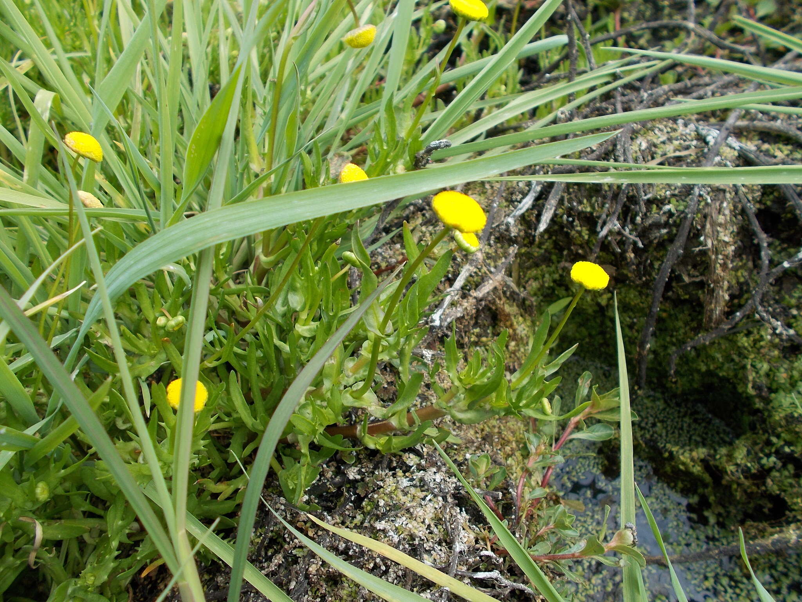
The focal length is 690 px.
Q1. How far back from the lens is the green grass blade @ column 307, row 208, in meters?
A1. approx. 0.129 meters

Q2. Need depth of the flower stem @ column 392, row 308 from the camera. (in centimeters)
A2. approx. 13.9 centimeters

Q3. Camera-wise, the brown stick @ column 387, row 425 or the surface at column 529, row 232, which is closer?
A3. the brown stick @ column 387, row 425

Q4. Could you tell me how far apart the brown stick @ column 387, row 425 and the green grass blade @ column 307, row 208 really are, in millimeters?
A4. approx. 61 millimeters

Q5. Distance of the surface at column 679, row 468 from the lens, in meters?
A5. approx. 0.233 meters

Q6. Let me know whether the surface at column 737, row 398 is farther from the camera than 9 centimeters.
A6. yep

